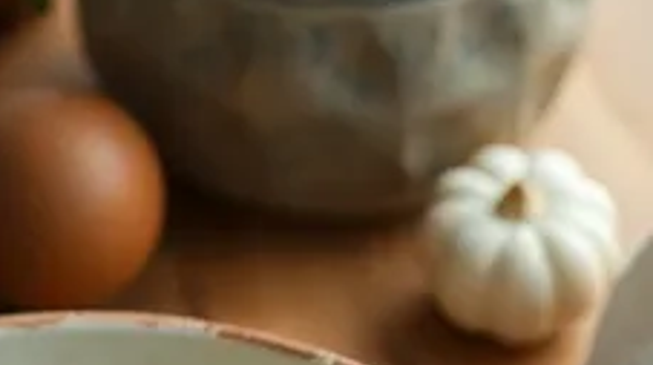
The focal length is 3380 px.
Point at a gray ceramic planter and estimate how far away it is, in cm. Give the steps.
Pixel: (338, 50)
Endpoints: (96, 67), (585, 21)
Apparent size = √((585 − 96)² + (67 − 21)²) = 491 px
Physical size ≈ 12.6 cm
Depth = focal length × physical size / apparent size = 3380 × 12.6 / 491 = 86.7 cm
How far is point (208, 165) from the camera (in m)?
0.895
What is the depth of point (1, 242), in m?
0.850
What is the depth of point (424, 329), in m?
0.880
